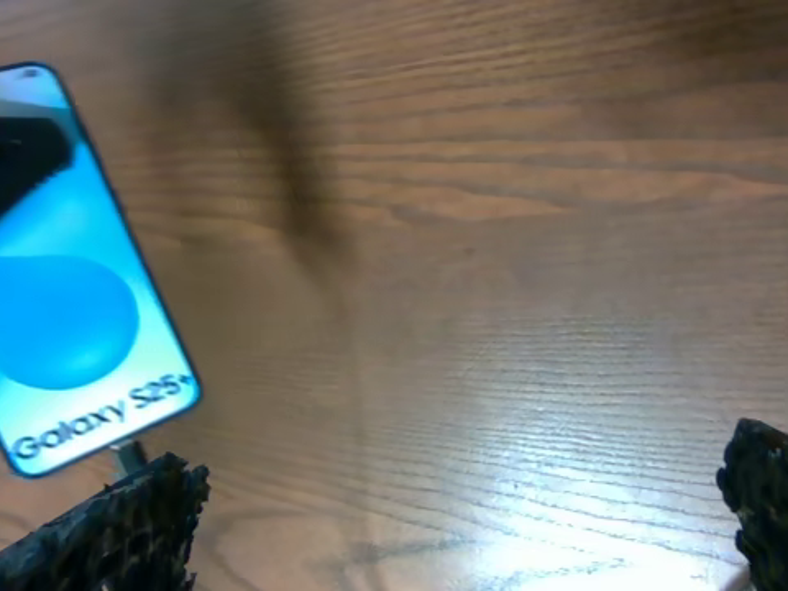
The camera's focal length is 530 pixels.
Operator: How far does the arm still need to advance before the fingertips are even with the phone?
[A] 12 centimetres [B] 8 centimetres
Robot: A
Operator: To grab the phone, do I steer left or right?
[A] right [B] left
Robot: B
